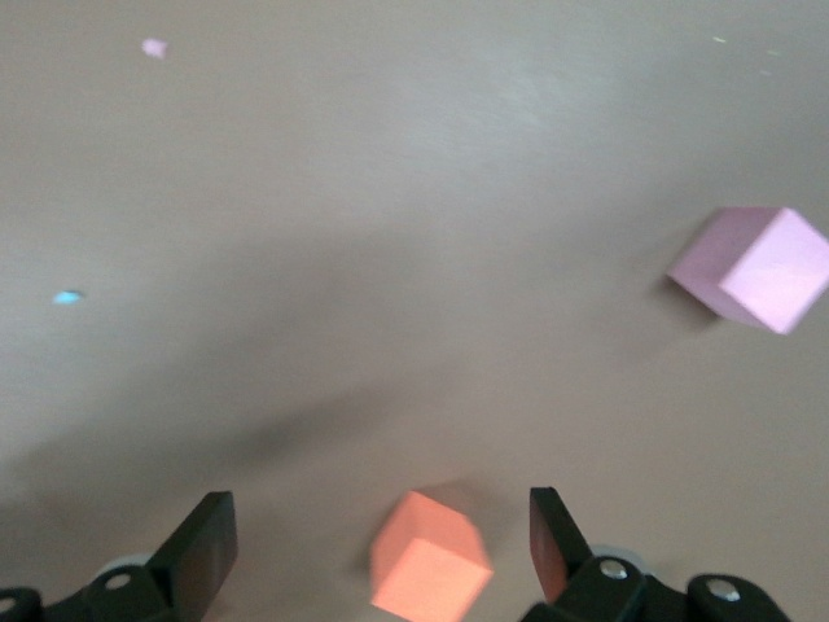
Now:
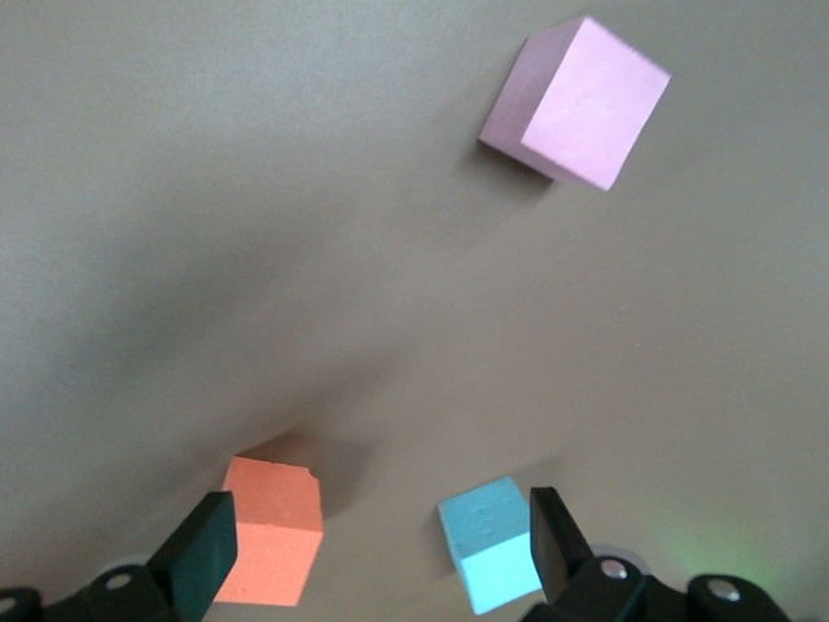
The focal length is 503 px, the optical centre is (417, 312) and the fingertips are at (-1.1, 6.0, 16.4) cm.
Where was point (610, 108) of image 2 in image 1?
[793, 273]
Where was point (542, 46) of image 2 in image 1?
[736, 217]
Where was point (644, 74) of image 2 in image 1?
[825, 253]
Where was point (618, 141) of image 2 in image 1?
[794, 299]
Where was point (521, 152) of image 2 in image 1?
[712, 292]
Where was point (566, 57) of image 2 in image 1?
[765, 231]
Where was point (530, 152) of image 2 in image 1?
[723, 294]
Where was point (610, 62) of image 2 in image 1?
[800, 240]
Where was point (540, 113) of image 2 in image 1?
[739, 267]
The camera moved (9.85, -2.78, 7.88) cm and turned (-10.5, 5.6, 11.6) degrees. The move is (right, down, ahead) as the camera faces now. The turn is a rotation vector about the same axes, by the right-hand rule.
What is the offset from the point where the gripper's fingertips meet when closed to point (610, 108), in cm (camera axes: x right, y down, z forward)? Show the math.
In image 1: (793, 273)
Lens distortion: small
Corrected for the turn = (793, 273) rotated by (10.5, -5.6, -11.6) degrees = (712, 114)
Shift in x = 712 - 610 = 102 px
Pixels from centre = 712 - 417 = 295 px
Depth = (focal length * move right - pixels from centre * move ahead) / shift = (503 * 9.85 - 295 * 7.88) / 102 = (4954.55 - 2324.6) / 102 = 2629.95 / 102 = 25.8 cm
Right of the camera ≈ 10.0 cm
Down from the camera ≈ -10.6 cm
Offset = (right, down, depth) - fingertips = (10.0, -10.6, 25.8) - (-1.1, 6.0, 16.4) = (11.1, -16.6, 9.4) cm
Between the fingers? no
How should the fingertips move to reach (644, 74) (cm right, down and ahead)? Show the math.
In image 1: (825, 253)
Lens distortion: small
Corrected for the turn = (825, 253) rotated by (10.5, -5.6, -11.6) degrees = (739, 89)
Shift in x = 739 - 644 = 95 px
Pixels from centre = 739 - 417 = 322 px
Depth = (focal length * move right - pixels from centre * move ahead) / shift = (503 * 9.85 - 322 * 7.88) / 95 = (4954.55 - 2537.36) / 95 = 2417.19 / 95 = 25.4 cm
Right of the camera ≈ 11.6 cm
Down from the camera ≈ -12.2 cm
Offset = (right, down, depth) - fingertips = (11.6, -12.2, 25.4) - (-1.1, 6.0, 16.4) = (12.7, -18.2, 9.0) cm
Between the fingers? no
